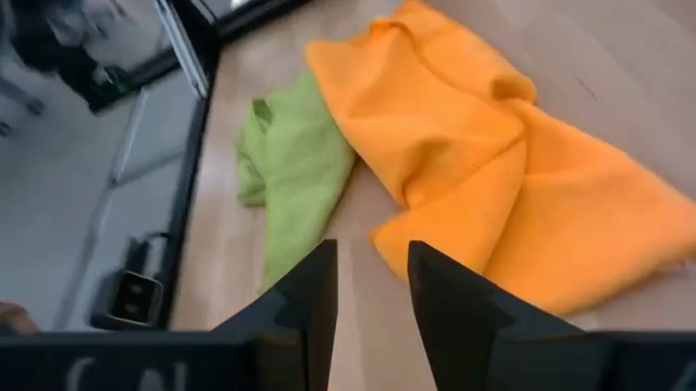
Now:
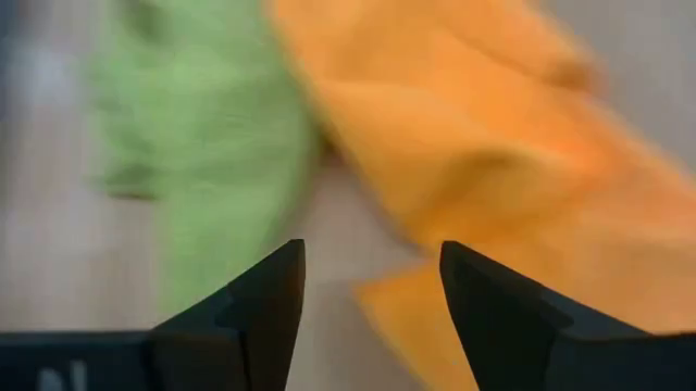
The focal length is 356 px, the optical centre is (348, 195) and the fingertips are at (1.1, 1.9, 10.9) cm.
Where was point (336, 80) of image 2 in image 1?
[356, 118]
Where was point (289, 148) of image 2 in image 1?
[335, 162]
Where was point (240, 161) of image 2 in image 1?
[307, 173]
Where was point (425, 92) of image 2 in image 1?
[410, 118]
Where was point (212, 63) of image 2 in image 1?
[292, 122]
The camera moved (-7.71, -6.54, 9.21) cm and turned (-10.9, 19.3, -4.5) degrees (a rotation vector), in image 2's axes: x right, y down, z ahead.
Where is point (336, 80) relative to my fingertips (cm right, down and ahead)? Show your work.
In image 1: (356, 118)
Lens distortion: small
Without the rotation = (356, 118) rotated by (10.9, -19.3, 4.5) degrees = (238, 33)
Disparity in x = 238 − 336 = -98 px
Pixels from centre = 238 − 348 = -110 px
Depth = (focal length × move right − pixels from centre × move ahead) / disparity = (356 × (-7.71) − (-110) × 9.21) / (-98) = (-2744.76 − (-1013.1)) / (-98) = -1731.66 / (-98) = 17.7 cm
Right of the camera = (x − centre x) × depth / focal length = (336 − 348) × 17.7 / 356 = -0.6 cm
Down from the camera = (y − centre y) × depth / focal length = (80 − 195) × 17.7 / 356 = -5.7 cm
Offset = (right, down, depth) − fingertips = (-0.6, -5.7, 17.7) − (1.1, 1.9, 10.9) = (-1.7, -7.6, 6.8) cm
Between the fingers? no
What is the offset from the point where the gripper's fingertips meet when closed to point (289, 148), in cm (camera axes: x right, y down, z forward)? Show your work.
In image 1: (335, 162)
Lens distortion: small
Without the rotation = (335, 162) rotated by (10.9, -19.3, 4.5) degrees = (211, 80)
Disparity in x = 211 − 289 = -78 px
Pixels from centre = 211 − 348 = -137 px
Depth = (focal length × move right − pixels from centre × move ahead) / disparity = (356 × (-7.71) − (-137) × 9.21) / (-78) = (-2744.76 − (-1261.77)) / (-78) = -1482.99 / (-78) = 19.0 cm
Right of the camera = (x − centre x) × depth / focal length = (289 − 348) × 19.0 / 356 = -3.1 cm
Down from the camera = (y − centre y) × depth / focal length = (148 − 195) × 19.0 / 356 = -2.5 cm
Offset = (right, down, depth) − fingertips = (-3.1, -2.5, 19.0) − (1.1, 1.9, 10.9) = (-4.2, -4.4, 8.1) cm
Between the fingers? no
